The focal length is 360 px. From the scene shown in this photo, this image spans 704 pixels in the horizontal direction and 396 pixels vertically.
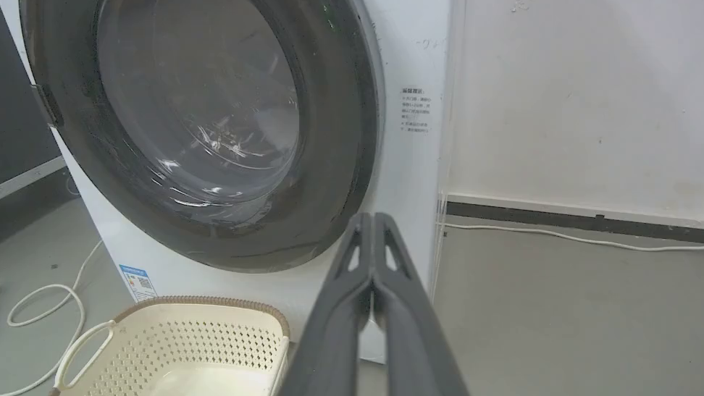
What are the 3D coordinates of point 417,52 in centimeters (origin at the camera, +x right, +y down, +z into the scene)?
(6.3, -14.0, 34.0)

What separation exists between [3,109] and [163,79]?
0.877 meters

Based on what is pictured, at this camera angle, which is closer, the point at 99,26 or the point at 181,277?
the point at 99,26

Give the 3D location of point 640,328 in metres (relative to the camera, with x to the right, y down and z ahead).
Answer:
(0.563, 0.255, 0.653)

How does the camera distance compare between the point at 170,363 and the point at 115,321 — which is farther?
the point at 170,363

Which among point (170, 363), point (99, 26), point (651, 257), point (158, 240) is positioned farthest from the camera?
point (651, 257)

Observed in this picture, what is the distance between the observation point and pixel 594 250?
85.6 centimetres

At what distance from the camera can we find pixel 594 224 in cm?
89.6

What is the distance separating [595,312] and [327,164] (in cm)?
67.1

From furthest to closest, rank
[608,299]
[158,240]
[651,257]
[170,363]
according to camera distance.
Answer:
1. [651,257]
2. [608,299]
3. [170,363]
4. [158,240]

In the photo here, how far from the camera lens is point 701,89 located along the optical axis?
699 mm

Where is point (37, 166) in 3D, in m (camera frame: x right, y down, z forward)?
(-0.979, -0.097, 1.099)

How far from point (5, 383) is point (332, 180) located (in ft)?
2.540

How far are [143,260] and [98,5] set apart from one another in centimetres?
42.9

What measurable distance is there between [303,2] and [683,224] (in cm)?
102.7

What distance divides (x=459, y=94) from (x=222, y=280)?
2.188 ft

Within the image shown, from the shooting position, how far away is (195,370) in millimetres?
637

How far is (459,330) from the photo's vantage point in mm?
688

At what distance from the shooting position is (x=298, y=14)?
12.80 inches

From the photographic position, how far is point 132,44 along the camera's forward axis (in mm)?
471

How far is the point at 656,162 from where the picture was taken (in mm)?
790

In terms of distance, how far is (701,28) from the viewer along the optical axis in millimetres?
652

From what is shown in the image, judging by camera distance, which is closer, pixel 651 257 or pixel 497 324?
pixel 497 324
